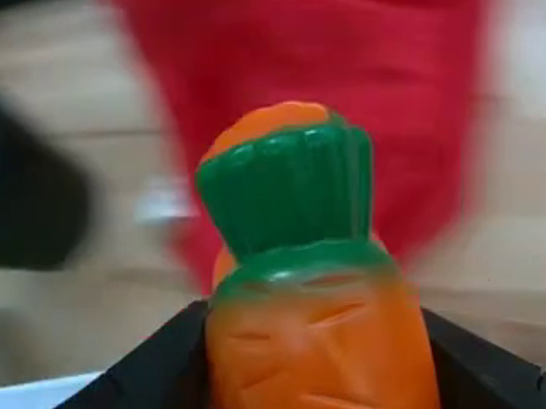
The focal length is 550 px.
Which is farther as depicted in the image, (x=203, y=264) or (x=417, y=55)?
(x=203, y=264)

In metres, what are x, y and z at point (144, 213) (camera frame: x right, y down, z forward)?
(-0.083, 0.006, 0.359)

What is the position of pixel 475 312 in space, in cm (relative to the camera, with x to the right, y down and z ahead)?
(8.4, 4.5, 22.9)

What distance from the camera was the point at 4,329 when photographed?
0.38 m

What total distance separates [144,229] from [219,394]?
0.28 meters

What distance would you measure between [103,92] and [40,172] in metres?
0.12

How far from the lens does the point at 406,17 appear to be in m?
0.27

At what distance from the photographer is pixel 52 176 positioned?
0.34 meters

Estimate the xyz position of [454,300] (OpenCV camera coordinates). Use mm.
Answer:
(77, 41, 235)

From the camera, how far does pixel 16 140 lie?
313 mm

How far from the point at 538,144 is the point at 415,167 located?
53 millimetres

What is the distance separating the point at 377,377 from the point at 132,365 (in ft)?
0.11

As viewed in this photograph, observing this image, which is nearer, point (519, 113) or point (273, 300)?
point (273, 300)

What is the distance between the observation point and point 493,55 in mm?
262

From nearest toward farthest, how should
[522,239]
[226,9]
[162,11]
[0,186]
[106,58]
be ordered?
[522,239], [0,186], [226,9], [162,11], [106,58]

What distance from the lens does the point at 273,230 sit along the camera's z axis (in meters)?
0.09

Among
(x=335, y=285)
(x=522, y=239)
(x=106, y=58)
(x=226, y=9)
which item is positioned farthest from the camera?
(x=106, y=58)

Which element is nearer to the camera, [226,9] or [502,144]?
[502,144]

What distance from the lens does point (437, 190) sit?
0.24 metres

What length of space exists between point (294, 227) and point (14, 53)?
1.729 ft

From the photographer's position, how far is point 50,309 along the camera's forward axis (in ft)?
1.22

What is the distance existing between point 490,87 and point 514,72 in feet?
0.04

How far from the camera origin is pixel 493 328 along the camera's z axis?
0.22m
